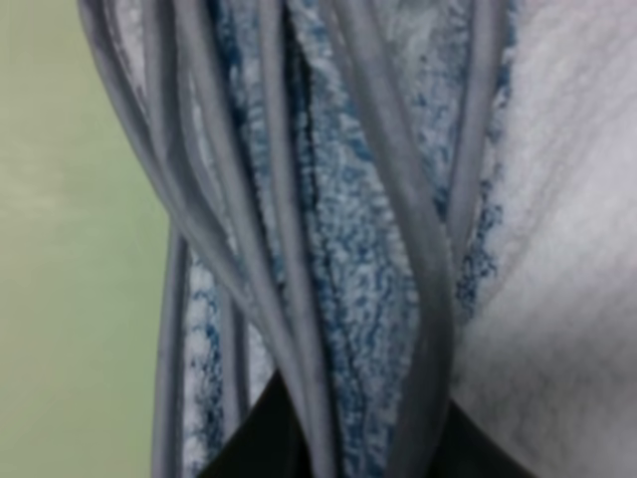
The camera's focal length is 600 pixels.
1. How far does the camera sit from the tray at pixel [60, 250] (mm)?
about 210mm
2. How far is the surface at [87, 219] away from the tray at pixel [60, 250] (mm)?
about 14mm
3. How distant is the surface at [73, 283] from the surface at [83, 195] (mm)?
about 30mm
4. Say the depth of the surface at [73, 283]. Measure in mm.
about 211mm
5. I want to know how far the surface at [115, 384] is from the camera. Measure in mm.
about 211mm
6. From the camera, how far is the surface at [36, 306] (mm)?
about 209mm
